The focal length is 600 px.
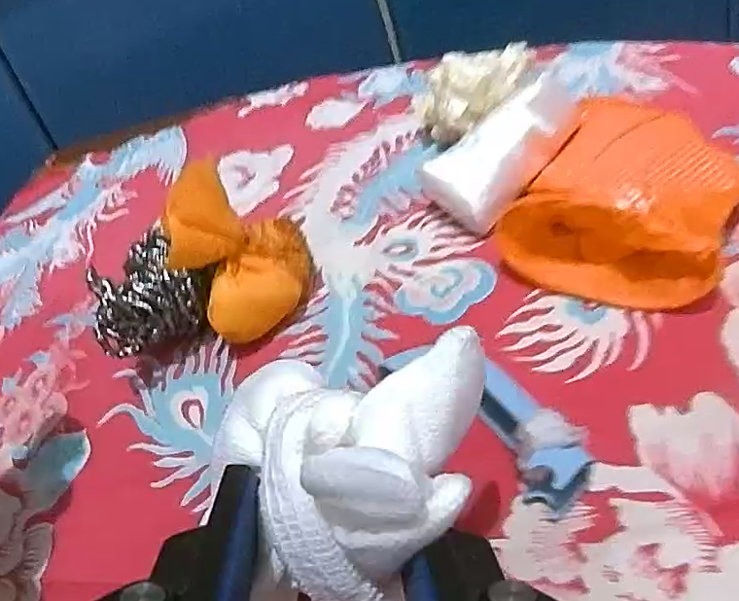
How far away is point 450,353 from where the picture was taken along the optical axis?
0.10 m

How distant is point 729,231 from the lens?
0.682 feet

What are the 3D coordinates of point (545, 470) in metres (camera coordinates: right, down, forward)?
(0.046, 0.043, 0.147)

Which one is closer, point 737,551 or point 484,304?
point 737,551

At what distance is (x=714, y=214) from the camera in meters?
0.19

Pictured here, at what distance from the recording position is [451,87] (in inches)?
10.23

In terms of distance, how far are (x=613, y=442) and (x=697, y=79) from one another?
0.25m

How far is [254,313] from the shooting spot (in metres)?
0.22

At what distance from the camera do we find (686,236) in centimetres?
18.3

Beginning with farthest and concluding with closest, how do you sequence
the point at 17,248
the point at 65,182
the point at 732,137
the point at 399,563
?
the point at 65,182
the point at 17,248
the point at 732,137
the point at 399,563

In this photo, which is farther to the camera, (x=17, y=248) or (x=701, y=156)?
(x=17, y=248)

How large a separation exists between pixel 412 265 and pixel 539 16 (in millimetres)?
503

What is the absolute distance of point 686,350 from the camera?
178 millimetres

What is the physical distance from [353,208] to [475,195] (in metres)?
0.07

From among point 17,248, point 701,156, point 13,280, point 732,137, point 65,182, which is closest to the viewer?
point 701,156

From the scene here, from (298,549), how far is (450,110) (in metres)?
0.22

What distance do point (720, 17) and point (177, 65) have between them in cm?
67.6

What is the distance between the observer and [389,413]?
102mm

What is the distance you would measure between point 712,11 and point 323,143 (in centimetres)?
62.7

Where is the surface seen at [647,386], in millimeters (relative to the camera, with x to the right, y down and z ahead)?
(88, 26, 173)

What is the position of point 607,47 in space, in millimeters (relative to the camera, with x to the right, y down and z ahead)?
(155, -164, 341)

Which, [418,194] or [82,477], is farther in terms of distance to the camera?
[418,194]

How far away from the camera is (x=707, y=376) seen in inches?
6.64
